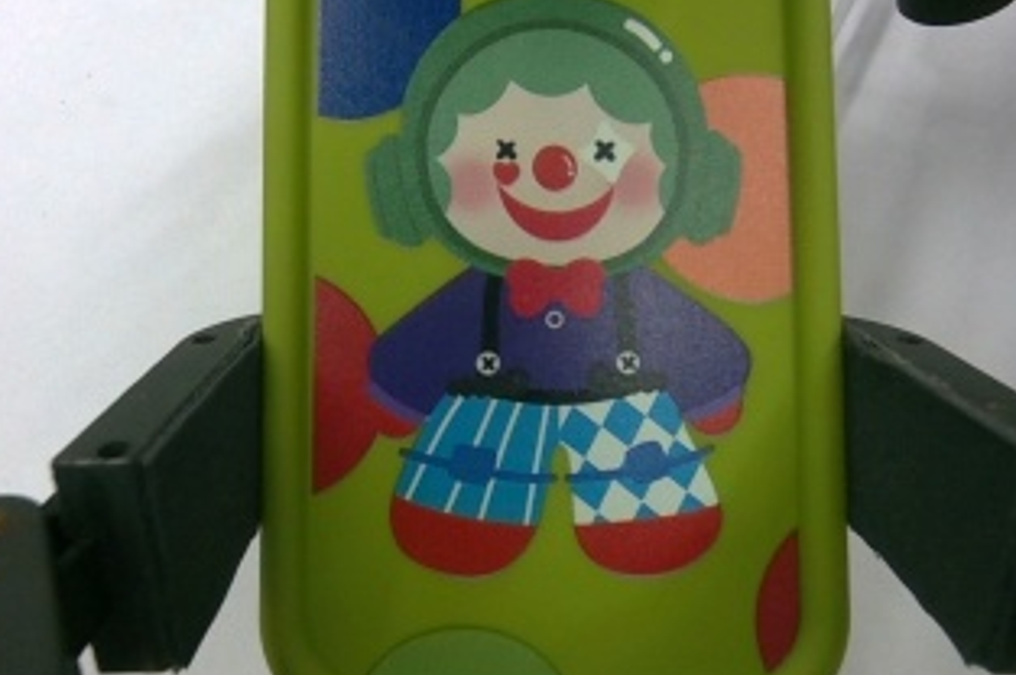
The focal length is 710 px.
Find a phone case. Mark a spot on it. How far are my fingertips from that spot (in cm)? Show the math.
Where the fingertips would meet: at (547, 352), depth: about 11.4 cm
Phone case: at (556, 507), depth: about 8.2 cm
Ahead = object depth - fingertip depth = 8.2 - 11.4 = -3.2 cm
Right of the fingertips: about -0.1 cm
Down from the fingertips: about 1.6 cm
Straight-line distance = sqrt(ahead^2 + right^2 + down^2) = sqrt((-3.2)^2 + (-0.1)^2 + 1.6^2) = 3.6 cm
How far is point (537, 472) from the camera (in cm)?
8.2
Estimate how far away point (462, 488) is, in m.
0.082
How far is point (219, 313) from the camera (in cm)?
20.6
